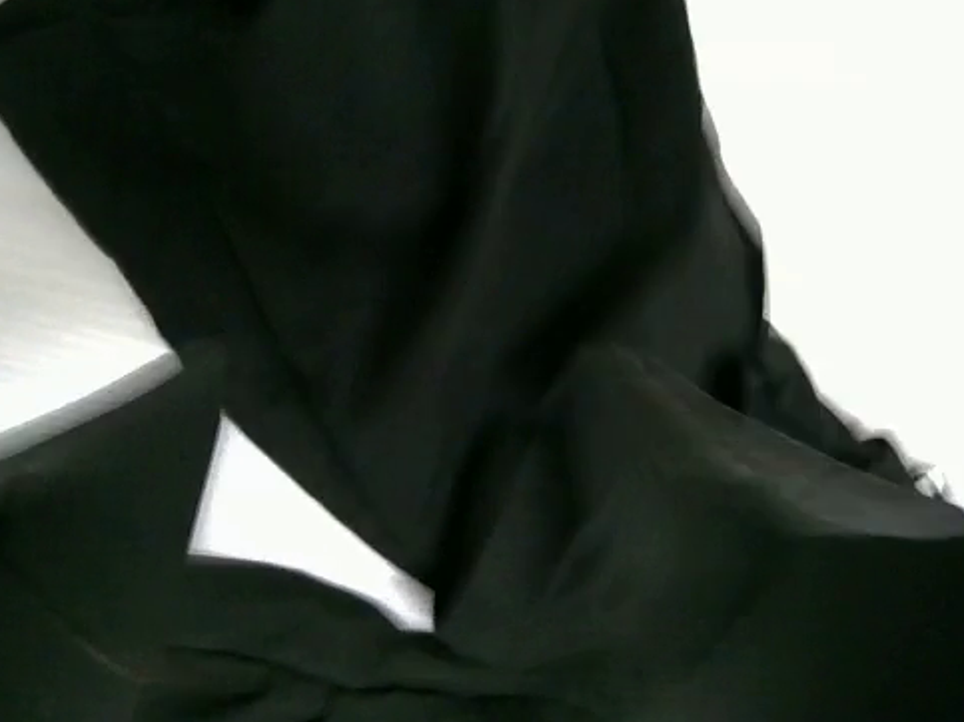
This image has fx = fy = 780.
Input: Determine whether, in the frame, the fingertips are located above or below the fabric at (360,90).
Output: Below
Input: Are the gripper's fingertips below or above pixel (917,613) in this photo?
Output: Above
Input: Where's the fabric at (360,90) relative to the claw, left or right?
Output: Left
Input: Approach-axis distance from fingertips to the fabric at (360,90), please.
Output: 0.095m
